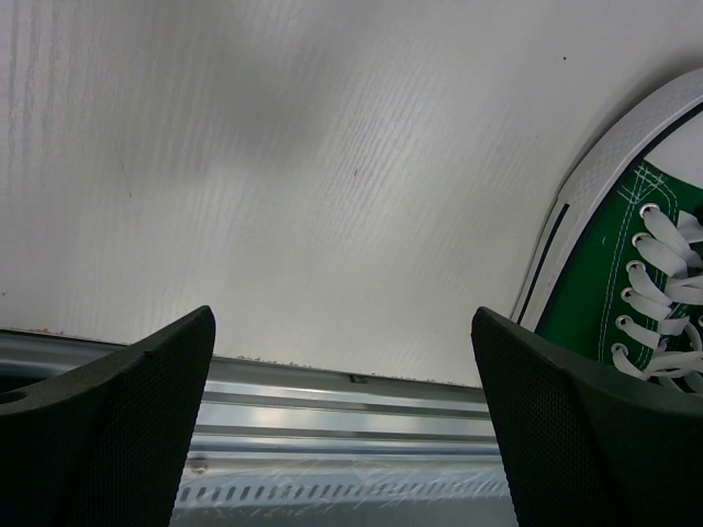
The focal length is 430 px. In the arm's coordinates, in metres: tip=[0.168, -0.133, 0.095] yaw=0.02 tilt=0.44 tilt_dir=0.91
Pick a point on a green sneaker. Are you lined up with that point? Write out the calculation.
Green sneaker: at (613, 288)
Where the gripper would land: (296, 220)
Offset right in the image ≈ 0.175 m
Offset up in the image ≈ -0.046 m
Image right, in the arm's axes = (cos(yaw), sin(yaw)) = (cos(0.02), sin(0.02)) = (1.000, 0.020)
Image up, in the arm's axes = (-sin(yaw), cos(yaw)) = (-0.020, 1.000)
Move = offset right * image right + offset up * image up = 0.175 * (1.000, 0.020) + (-0.046) * (-0.020, 1.000) = (0.176, -0.042) m
Goal = tip + move = (0.168, -0.133) + (0.176, -0.042) = (0.344, -0.175) m
Distance to move = sqrt(0.176^2 + (-0.042)^2) = 0.181 m
Lined up (within 0.02 m)? 0.181 >= 0.02, so no
